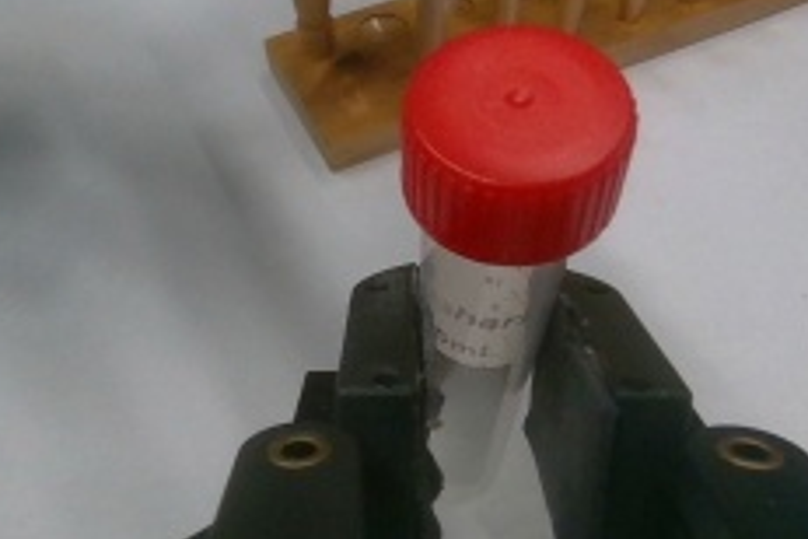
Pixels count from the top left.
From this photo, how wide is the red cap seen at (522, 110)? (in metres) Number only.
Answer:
0.018
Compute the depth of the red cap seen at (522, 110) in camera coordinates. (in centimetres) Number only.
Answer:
5.9
